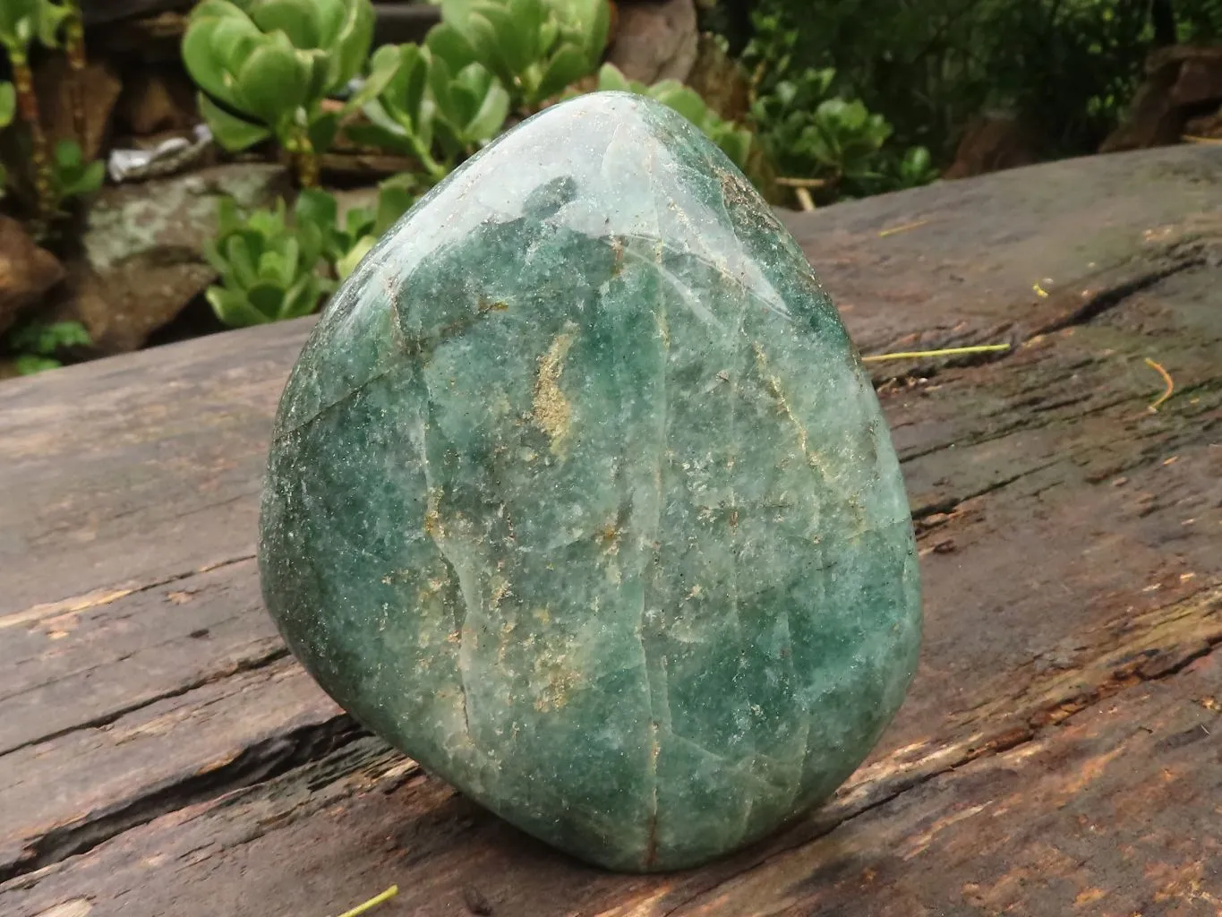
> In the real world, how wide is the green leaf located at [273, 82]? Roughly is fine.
Best guess: 0.03 meters.
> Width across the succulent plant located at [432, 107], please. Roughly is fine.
0.07 meters, roughly.
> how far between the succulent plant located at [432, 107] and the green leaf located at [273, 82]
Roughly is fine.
Approximately 0.10 meters.
